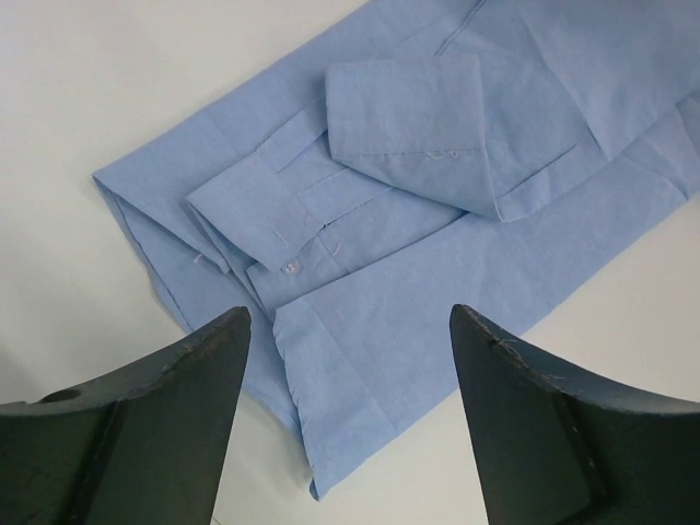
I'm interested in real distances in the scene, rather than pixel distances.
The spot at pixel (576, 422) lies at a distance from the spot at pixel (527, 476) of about 26 mm.
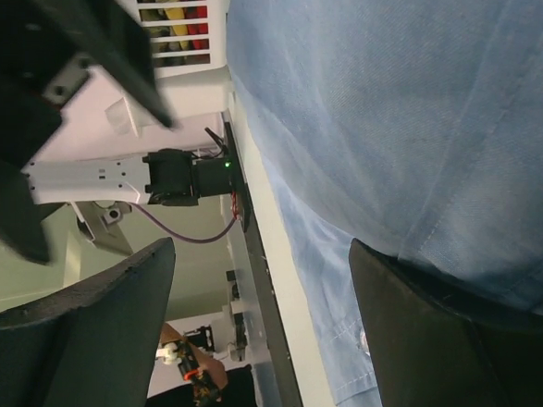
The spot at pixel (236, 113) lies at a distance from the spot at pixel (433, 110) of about 463 mm.
